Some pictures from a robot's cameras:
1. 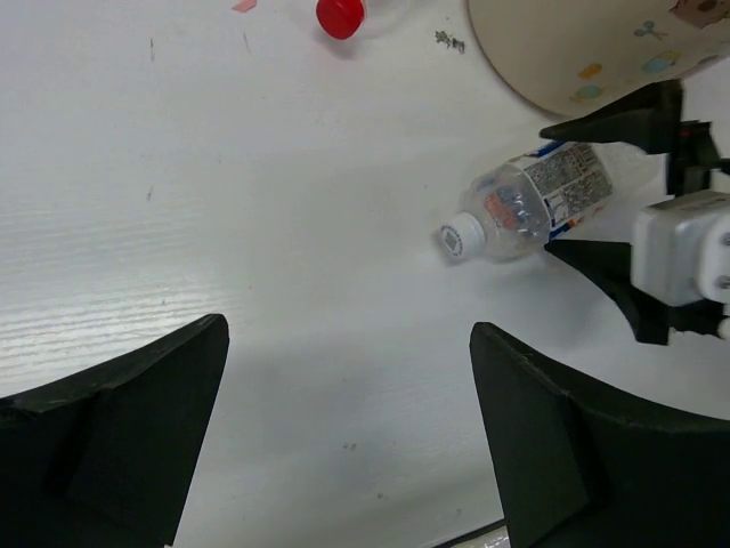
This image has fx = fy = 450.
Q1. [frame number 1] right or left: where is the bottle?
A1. right

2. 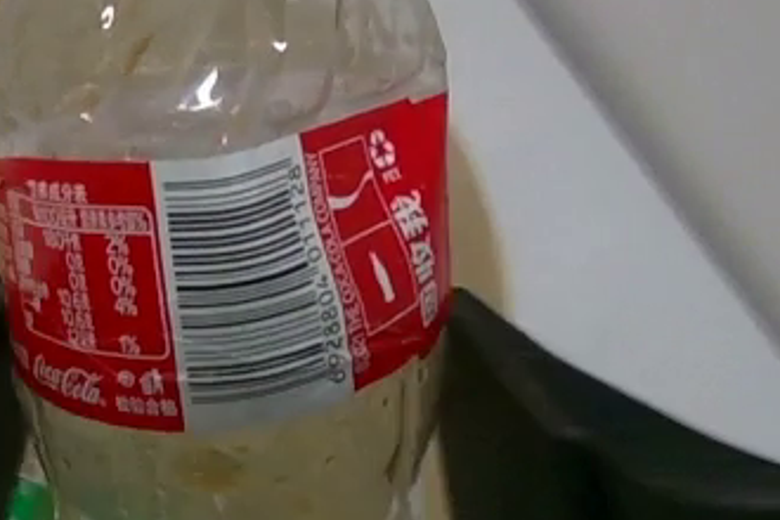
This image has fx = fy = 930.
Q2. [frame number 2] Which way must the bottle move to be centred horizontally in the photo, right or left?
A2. right

